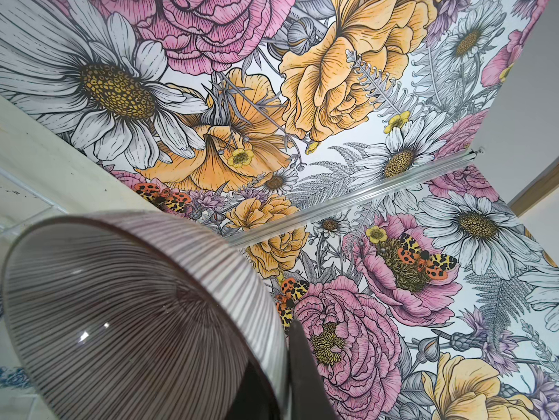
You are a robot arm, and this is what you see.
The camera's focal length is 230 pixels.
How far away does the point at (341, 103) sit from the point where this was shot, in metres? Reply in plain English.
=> The distance between the lens and the point at (341, 103) is 0.517 m.
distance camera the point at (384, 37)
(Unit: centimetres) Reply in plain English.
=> The point at (384, 37) is at a depth of 42.3 cm.
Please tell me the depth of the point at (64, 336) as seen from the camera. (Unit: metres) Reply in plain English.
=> Measured from the camera, the point at (64, 336) is 0.101 m away.
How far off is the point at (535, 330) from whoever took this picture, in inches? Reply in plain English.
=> The point at (535, 330) sits 22.7 in from the camera.
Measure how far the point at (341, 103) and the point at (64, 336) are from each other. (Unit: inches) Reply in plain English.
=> From the point at (341, 103) to the point at (64, 336) it is 21.5 in.
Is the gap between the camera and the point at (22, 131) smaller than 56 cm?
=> Yes.
